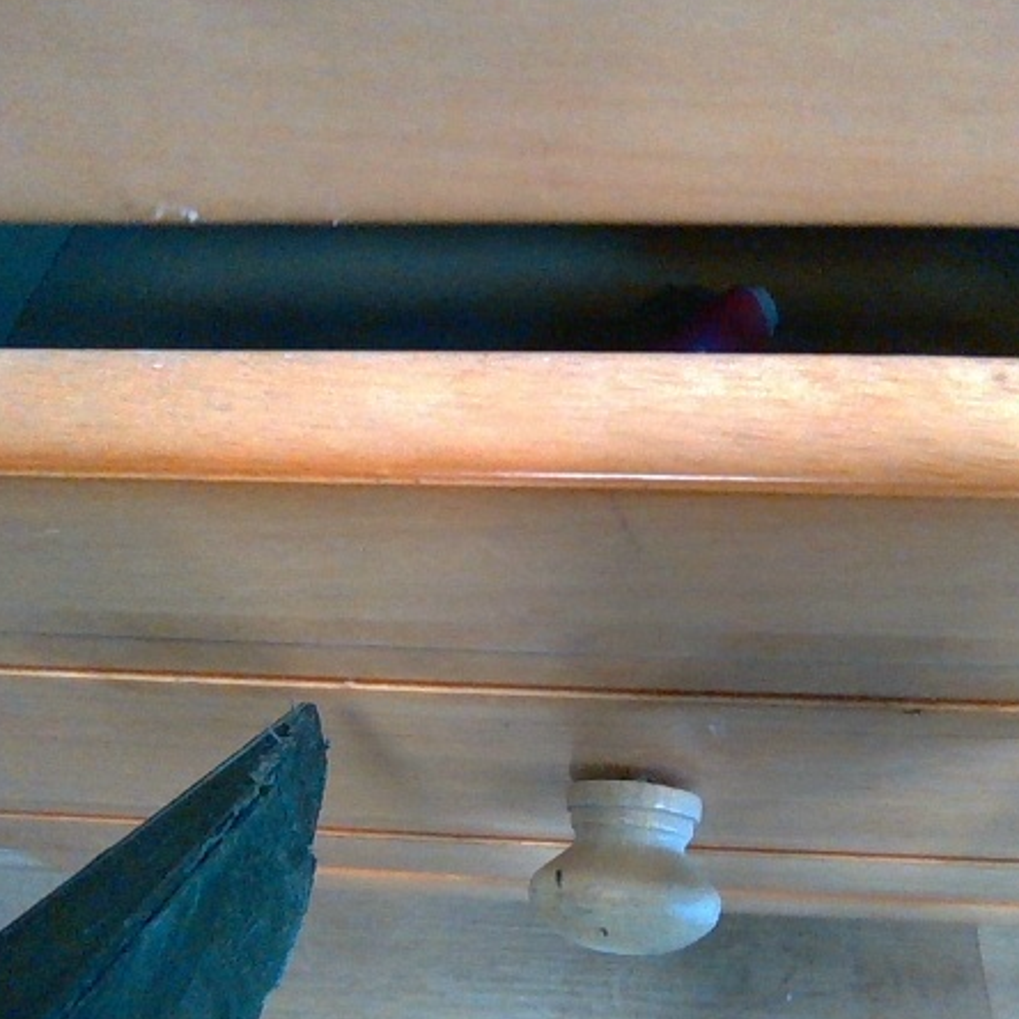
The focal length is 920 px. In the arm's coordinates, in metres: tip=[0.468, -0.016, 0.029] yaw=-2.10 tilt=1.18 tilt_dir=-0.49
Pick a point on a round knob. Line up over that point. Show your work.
Round knob: pixel (625, 868)
Where the gripper would land: (683, 729)
Offset right in the picture ≈ -0.008 m
Offset up in the picture ≈ -0.007 m
Picture right, in the arm's axes = (cos(yaw), sin(yaw)) = (cos(-2.10), sin(-2.10)) = (-0.505, -0.863)
Picture up, in the arm's axes = (-sin(yaw), cos(yaw)) = (0.863, -0.505)
Move = offset right · picture right + offset up · picture up = -0.008 · (-0.505, -0.863) + (-0.007) · (0.863, -0.505) = (-0.002, 0.010) m
New position = tip + move = (0.468, -0.016) + (-0.002, 0.010) = (0.466, -0.006) m
Length of the move = √((-0.002)² + 0.010²) = 0.010 m
Lined up already (within 0.02 m)? 0.010 < 0.02, so yes
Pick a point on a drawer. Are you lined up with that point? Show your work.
Drawer: pixel (611, 421)
Where the gripper would land: (683, 729)
Offset right in the picture ≈ -0.004 m
Offset up in the picture ≈ 0.005 m
Picture right, in the arm's axes = (cos(yaw), sin(yaw)) = (cos(-2.10), sin(-2.10)) = (-0.505, -0.863)
Picture up, in the arm's axes = (-sin(yaw), cos(yaw)) = (0.863, -0.505)
Move = offset right · picture right + offset up · picture up = -0.004 · (-0.505, -0.863) + 0.005 · (0.863, -0.505) = (0.006, 0.001) m
New position = tip + move = (0.468, -0.016) + (0.006, 0.001) = (0.474, -0.015) m
Length of the move = √(0.006² + 0.001²) = 0.006 m
Lined up (within 0.02 m)? 0.006 < 0.02, so yes
